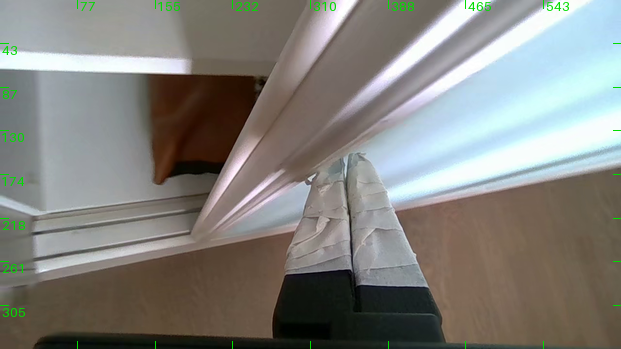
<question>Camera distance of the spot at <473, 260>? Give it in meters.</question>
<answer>0.984</answer>
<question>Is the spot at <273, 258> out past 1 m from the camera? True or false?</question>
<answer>False</answer>
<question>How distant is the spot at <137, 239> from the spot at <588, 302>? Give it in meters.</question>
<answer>1.491</answer>
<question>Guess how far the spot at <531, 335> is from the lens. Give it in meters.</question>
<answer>1.000</answer>
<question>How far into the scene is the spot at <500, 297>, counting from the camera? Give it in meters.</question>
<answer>0.986</answer>
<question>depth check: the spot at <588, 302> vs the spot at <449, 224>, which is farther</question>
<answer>spot at <588, 302></answer>
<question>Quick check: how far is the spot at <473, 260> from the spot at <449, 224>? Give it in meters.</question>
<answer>0.141</answer>
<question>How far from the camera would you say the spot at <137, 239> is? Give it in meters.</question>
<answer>0.597</answer>
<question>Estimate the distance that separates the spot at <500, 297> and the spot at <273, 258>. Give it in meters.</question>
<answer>0.750</answer>
